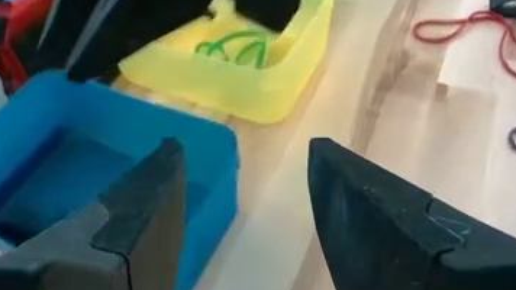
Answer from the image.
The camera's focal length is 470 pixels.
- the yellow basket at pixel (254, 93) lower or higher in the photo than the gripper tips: Higher
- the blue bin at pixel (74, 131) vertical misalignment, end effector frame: Down 12.8 centimeters
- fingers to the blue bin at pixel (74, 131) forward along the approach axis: 26.6 centimeters
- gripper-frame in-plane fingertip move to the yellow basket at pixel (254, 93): Right 2.5 centimeters, then down 7.7 centimeters
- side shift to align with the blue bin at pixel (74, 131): Left 12.4 centimeters
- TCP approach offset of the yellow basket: 22.8 centimeters
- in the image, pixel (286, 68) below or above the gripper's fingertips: Above
